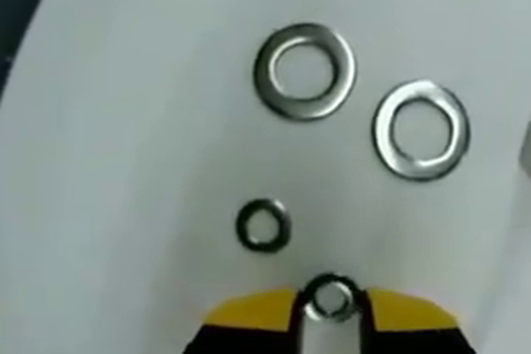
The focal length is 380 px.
Question: Could you estimate how far the small washer at column 420, row 90 is from the camera?
a. 24 cm
b. 7 cm
c. 44 cm
d. 13 cm
Answer: d.

Question: Is the breadth of the small washer at column 420, row 90 smaller than 7.8 cm?
a. No
b. Yes
Answer: b.

